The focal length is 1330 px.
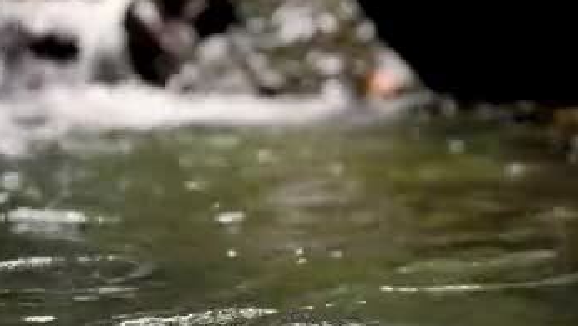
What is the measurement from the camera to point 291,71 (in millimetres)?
12821

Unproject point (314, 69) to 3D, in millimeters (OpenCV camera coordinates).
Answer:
(248, -896, 12780)

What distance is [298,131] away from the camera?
32.5 feet

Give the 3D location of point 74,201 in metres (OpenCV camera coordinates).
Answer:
(-1.04, 0.19, 6.44)

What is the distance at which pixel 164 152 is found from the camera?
8590mm

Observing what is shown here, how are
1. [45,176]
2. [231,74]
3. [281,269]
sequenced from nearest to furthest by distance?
[281,269], [45,176], [231,74]

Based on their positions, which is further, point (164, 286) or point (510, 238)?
point (510, 238)

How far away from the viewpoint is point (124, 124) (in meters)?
10.6

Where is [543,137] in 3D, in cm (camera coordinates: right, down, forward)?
(171, -17, 896)

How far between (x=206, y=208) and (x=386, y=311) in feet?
7.77

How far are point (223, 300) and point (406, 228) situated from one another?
5.25 ft

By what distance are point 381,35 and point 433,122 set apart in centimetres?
242

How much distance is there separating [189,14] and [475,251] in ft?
30.2

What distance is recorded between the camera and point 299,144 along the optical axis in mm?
9065

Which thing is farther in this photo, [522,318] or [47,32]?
[47,32]

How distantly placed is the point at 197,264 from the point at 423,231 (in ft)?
3.75

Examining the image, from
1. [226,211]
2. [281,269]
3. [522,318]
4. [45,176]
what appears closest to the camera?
[522,318]

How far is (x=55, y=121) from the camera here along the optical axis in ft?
35.4

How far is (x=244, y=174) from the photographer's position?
7.54 metres

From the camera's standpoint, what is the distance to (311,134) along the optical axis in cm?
968

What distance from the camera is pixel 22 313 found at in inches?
158

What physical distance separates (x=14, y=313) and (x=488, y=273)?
164cm
